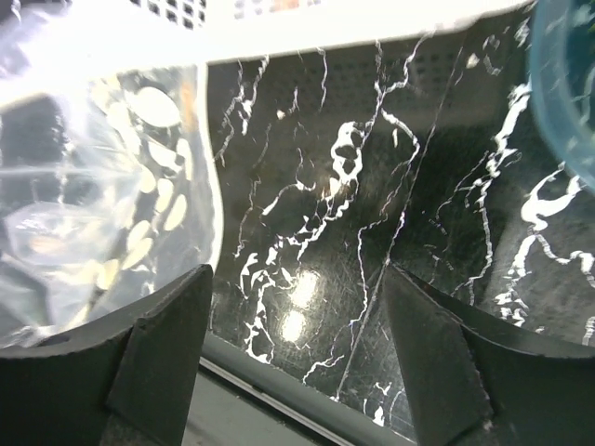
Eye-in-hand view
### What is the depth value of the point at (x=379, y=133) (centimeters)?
approximately 25.4 centimeters

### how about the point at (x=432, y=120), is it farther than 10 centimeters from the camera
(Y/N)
Y

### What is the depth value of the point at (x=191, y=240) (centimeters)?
approximately 32.4 centimeters

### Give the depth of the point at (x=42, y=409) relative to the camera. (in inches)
approximately 2.2 inches

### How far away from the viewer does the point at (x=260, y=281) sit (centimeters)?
approximately 29.8 centimeters

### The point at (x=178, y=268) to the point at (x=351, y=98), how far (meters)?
approximately 0.209 meters

